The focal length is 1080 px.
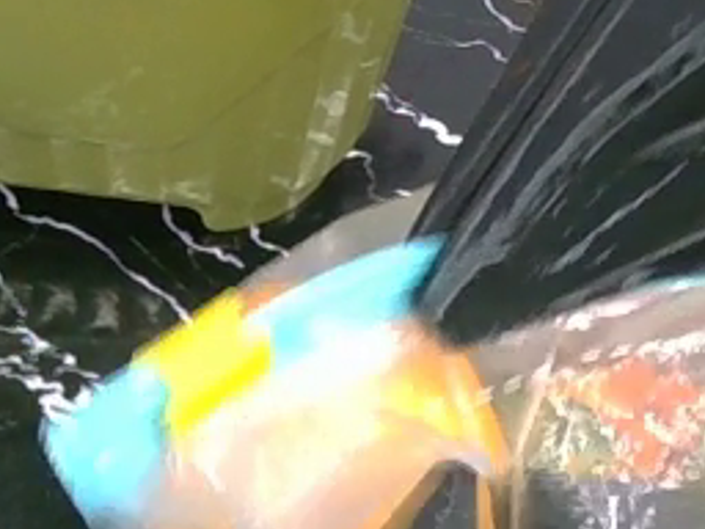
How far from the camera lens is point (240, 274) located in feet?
1.34

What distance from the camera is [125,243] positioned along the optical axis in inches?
16.09

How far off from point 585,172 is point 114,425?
6.0cm

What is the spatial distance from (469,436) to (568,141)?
0.04m

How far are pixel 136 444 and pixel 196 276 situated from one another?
284mm

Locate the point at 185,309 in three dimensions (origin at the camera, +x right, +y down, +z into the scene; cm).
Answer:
(-5.8, 1.7, 39.8)

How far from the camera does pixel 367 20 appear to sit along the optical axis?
32.7cm

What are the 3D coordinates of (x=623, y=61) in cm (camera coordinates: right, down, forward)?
(2.9, -2.1, 11.2)

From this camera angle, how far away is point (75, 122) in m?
0.35

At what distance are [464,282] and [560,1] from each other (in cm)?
3.5

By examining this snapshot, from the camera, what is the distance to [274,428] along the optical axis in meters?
0.13

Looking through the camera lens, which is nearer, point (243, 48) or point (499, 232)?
point (499, 232)

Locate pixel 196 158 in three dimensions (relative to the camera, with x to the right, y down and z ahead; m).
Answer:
(-0.049, -0.034, 0.364)

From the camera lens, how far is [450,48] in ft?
1.60

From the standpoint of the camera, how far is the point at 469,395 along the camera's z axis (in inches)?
5.57

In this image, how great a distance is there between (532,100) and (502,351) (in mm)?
39

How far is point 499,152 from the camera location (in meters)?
0.13

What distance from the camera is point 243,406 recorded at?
4.98 inches
